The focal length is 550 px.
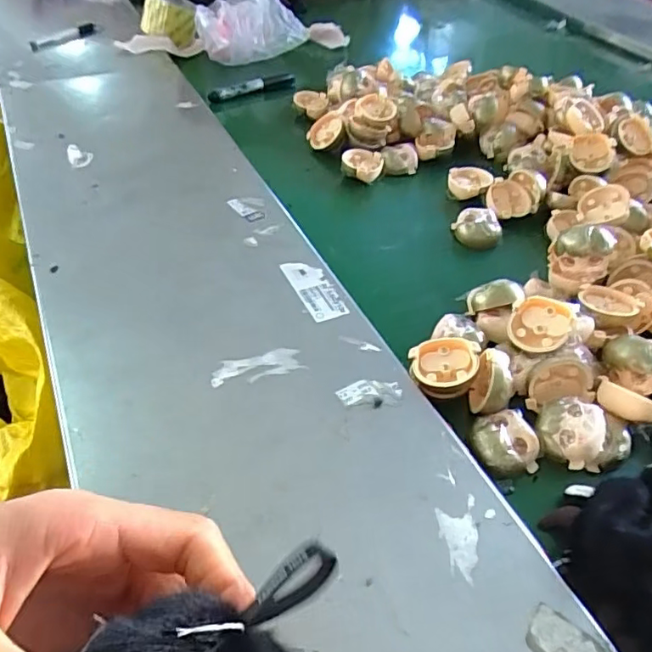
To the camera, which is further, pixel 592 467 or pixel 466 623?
pixel 592 467

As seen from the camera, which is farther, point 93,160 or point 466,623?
point 93,160

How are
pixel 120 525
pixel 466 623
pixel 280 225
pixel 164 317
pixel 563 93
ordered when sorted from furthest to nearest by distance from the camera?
pixel 563 93
pixel 280 225
pixel 164 317
pixel 466 623
pixel 120 525

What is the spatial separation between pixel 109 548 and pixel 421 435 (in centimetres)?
23.5

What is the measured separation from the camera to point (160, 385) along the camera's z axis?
1.297 feet

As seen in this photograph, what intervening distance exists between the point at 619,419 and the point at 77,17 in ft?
3.623

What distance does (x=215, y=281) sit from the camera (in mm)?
482

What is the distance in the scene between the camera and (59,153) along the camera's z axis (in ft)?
1.970

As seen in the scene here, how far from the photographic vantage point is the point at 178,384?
0.396 m

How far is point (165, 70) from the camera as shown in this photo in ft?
2.602

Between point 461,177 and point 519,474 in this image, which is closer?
point 519,474

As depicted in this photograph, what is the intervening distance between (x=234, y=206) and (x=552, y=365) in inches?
13.09

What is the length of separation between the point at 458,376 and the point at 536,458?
7.8cm

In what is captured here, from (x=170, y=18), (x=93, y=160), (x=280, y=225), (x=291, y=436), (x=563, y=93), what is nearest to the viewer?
(x=291, y=436)

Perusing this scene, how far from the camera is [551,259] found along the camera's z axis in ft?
1.741

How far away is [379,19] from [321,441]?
1.326m

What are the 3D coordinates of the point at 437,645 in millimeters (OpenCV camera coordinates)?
(58, 167, 286)

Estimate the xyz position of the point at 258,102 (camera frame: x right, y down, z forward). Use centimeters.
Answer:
(-10.0, -33.1, 80.9)

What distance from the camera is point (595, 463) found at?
1.266ft

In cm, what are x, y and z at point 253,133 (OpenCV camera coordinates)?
(-11.3, -29.9, 85.1)

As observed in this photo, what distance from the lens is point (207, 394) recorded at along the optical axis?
0.390 meters

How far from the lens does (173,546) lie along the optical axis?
0.186 metres

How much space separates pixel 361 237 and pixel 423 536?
0.347 m
